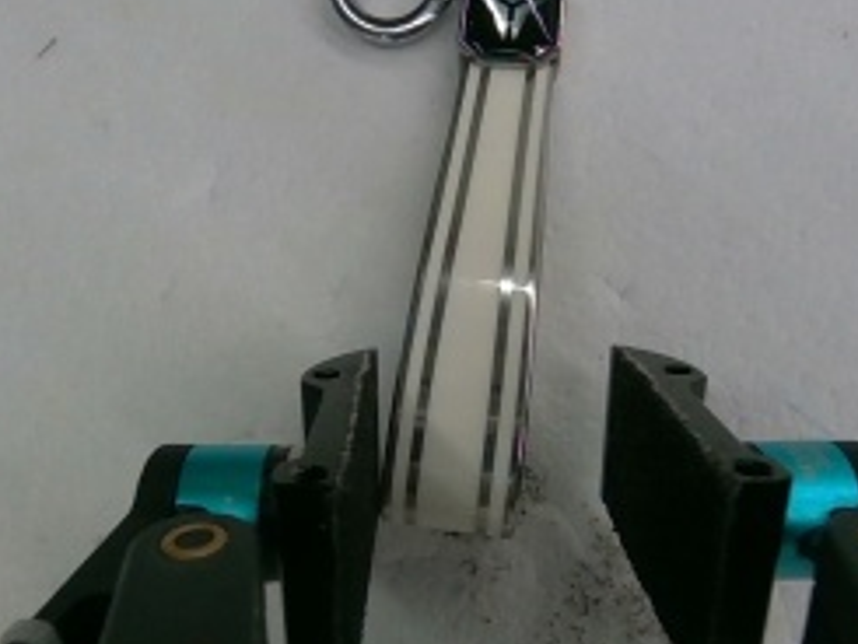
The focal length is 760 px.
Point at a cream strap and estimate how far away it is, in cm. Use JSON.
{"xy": [471, 365], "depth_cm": 10.0}
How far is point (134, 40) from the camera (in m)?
0.134
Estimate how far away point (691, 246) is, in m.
0.119
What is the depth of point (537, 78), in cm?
11.9
